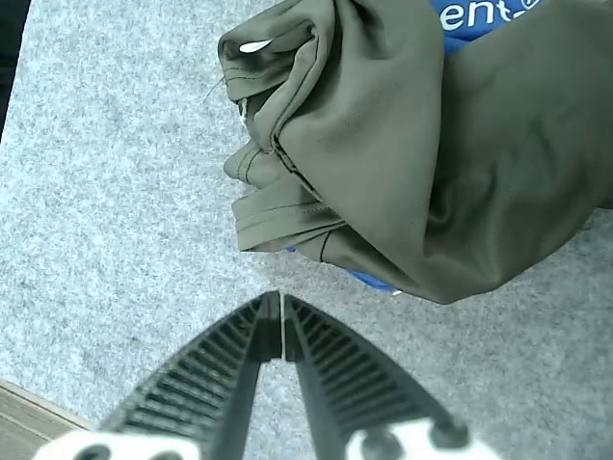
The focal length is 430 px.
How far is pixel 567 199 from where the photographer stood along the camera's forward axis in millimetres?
196

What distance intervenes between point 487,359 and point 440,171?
0.123m

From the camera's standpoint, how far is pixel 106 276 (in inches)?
12.93

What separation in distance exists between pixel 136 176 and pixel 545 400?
304mm

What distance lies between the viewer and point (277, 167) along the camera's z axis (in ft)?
0.810

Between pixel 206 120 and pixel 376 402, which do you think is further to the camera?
pixel 206 120

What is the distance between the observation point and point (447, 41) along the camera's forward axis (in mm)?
220

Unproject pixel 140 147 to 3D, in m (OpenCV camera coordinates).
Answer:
(-0.121, -0.061, 0.318)

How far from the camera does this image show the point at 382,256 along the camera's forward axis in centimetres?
21.1

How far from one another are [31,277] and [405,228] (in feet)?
1.018

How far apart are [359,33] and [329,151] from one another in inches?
2.31

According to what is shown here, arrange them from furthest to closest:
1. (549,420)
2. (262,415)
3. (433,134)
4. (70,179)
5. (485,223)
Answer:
1. (70,179)
2. (262,415)
3. (549,420)
4. (485,223)
5. (433,134)

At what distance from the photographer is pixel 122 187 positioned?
1.059ft

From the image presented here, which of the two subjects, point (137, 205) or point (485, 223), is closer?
point (485, 223)

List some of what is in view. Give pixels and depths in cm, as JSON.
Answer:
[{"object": "olive shirt", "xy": [423, 162], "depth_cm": 17.9}]

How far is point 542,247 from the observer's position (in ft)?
0.665

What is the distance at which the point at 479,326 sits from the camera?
0.261 m

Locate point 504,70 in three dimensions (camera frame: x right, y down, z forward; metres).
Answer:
(0.093, -0.075, 0.205)
